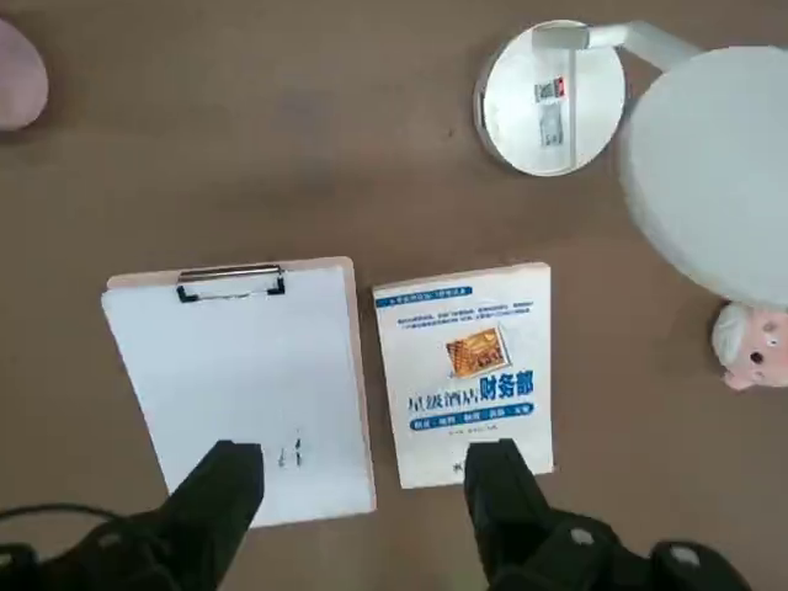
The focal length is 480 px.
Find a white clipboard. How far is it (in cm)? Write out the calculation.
Pixel: (241, 353)
Opposite edges: (140, 405), (362, 384)
Span in the image = sqrt((362 - 140)^2 + (405 - 384)^2) = 223 px
Real span ≈ 22.1 cm
Distance from the camera = focal length * real span / span in the image = 480 * 22.1 / 223 = 47.6 cm
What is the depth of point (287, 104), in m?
0.39
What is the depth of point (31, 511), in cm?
50.6
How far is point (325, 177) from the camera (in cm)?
41.6
